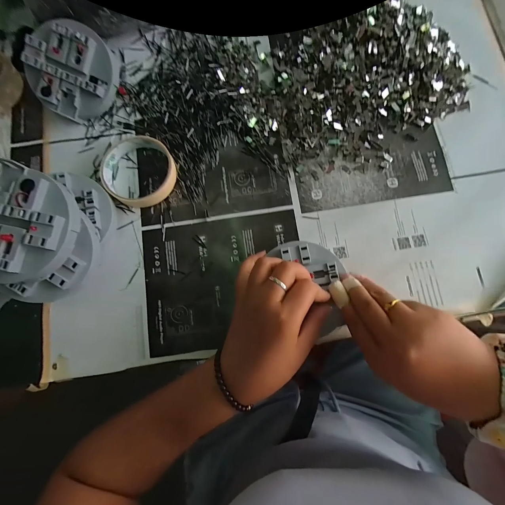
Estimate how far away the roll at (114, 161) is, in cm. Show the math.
Endpoints: (98, 171), (177, 171)
Real size ≈ 9.3 cm
Apparent size = 177 − 98 = 79 px
Focal length ≈ 250 px
Distance from the camera = focal length × real size ÷ apparent size = 250 × 9.3 ÷ 79 = 29.4 cm
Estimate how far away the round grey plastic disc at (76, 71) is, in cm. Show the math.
Endpoints: (38, 27), (104, 113)
Real size ≈ 12.8 cm
Apparent size = √((104 − 38)² + (113 − 27)²) = 108 px
Distance from the camera = focal length × real size ÷ apparent size = 250 × 12.8 ÷ 108 = 29.6 cm
